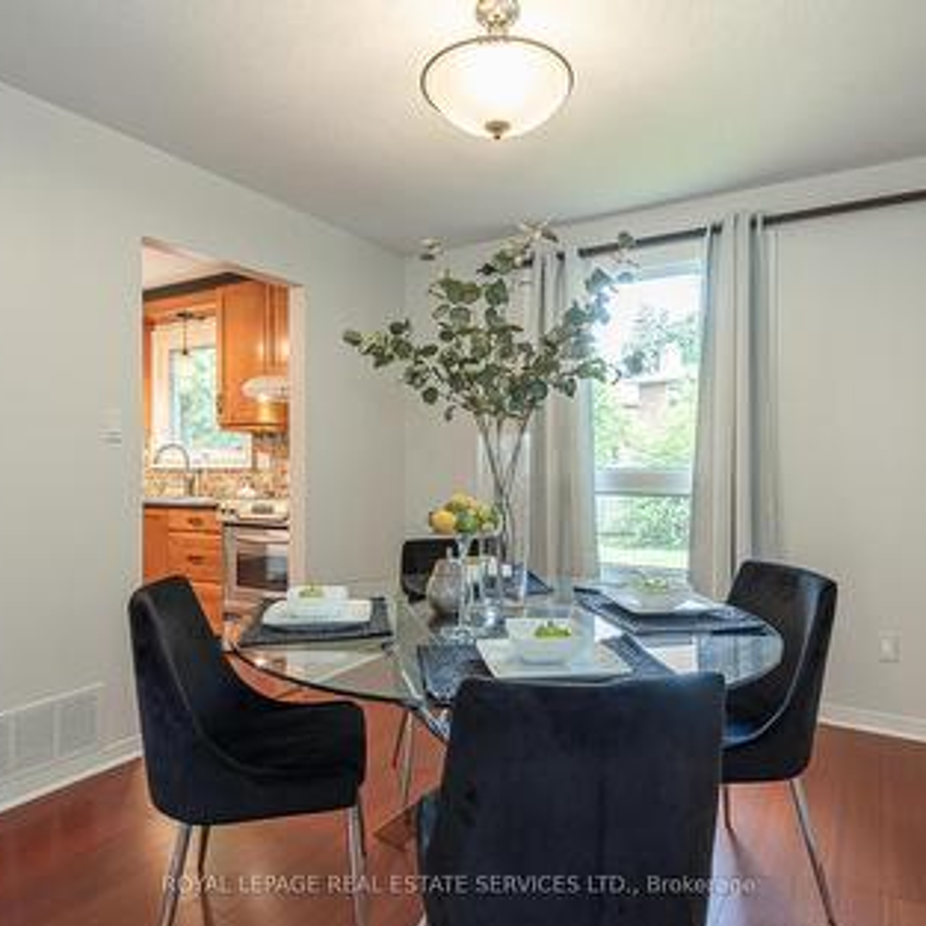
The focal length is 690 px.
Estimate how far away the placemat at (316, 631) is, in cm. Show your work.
Edges: (240, 634), (391, 626)
Real span ≈ 37.5 cm
Span in the image = √((391 - 240)² + (634 - 626)²) = 151 px
Distance from the camera = focal length · real span / span in the image = 690 · 37.5 / 151 = 171.4 cm
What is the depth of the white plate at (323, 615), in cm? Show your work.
Edges: (262, 612), (372, 612)
Real span ≈ 28.1 cm
Span in the image = 372 - 262 = 110 px
Distance from the camera = focal length · real span / span in the image = 690 · 28.1 / 110 = 176.3 cm
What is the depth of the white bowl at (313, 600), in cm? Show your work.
Edges: (284, 600), (347, 600)
Real span ≈ 16.6 cm
Span in the image = 347 - 284 = 63 px
Distance from the camera = focal length · real span / span in the image = 690 · 16.6 / 63 = 181.8 cm
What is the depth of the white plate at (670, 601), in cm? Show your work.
Edges: (608, 600), (723, 605)
Real span ≈ 31.8 cm
Span in the image = √((723 - 608)² + (605 - 600)²) = 115 px
Distance from the camera = focal length · real span / span in the image = 690 · 31.8 / 115 = 190.8 cm
